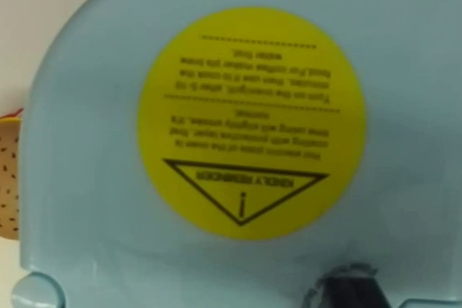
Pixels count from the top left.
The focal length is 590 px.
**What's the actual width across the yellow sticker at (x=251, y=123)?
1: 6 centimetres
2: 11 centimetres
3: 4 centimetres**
1

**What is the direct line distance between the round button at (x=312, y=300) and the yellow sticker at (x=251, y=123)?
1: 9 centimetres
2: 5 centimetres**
2

